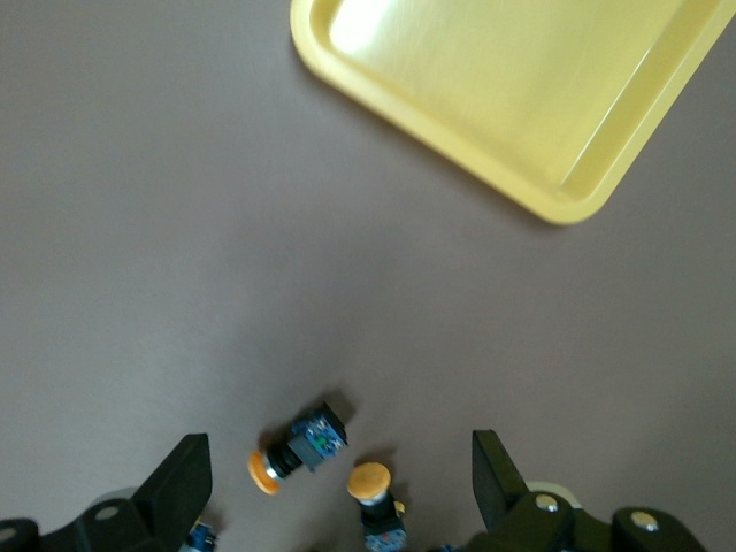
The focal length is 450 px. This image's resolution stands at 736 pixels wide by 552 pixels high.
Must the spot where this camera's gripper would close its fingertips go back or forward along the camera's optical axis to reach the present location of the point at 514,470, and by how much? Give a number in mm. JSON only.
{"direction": "back", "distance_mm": 43}

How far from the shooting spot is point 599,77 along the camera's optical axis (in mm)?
338

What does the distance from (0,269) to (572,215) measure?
1.408 feet

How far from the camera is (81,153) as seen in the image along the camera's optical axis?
0.314 meters

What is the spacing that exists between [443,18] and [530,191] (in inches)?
5.46

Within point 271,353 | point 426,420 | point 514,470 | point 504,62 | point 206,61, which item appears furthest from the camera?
point 426,420

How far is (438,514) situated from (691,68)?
0.429 m

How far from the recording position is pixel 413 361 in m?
0.384

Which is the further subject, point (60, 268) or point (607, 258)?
point (607, 258)

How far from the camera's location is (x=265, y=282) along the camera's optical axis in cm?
35.2

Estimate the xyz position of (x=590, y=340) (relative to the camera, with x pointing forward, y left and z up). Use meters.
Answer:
(0.397, -0.197, -0.057)

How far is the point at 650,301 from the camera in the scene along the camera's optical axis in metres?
0.393

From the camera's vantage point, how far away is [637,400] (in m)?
0.419

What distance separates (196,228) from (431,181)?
18.3 cm

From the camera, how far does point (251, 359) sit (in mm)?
368

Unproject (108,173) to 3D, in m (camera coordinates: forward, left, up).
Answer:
(0.319, 0.189, 0.076)

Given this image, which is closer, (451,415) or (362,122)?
(362,122)

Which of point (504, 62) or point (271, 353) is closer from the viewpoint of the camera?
point (504, 62)

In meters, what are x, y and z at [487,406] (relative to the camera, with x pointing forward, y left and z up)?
(0.404, -0.106, -0.117)

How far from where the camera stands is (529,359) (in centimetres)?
39.6

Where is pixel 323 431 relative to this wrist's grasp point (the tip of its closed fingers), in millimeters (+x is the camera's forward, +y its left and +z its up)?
(197, 27, -65)

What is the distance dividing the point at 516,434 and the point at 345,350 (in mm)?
184

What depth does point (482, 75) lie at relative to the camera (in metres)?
0.329

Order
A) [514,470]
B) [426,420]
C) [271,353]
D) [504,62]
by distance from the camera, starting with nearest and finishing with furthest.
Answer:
[514,470], [504,62], [271,353], [426,420]

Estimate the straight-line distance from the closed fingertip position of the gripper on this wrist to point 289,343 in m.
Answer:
0.212

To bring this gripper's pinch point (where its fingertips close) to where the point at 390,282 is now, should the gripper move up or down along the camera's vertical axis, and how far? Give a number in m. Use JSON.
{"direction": "up", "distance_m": 0.056}

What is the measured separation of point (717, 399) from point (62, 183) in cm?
60.0
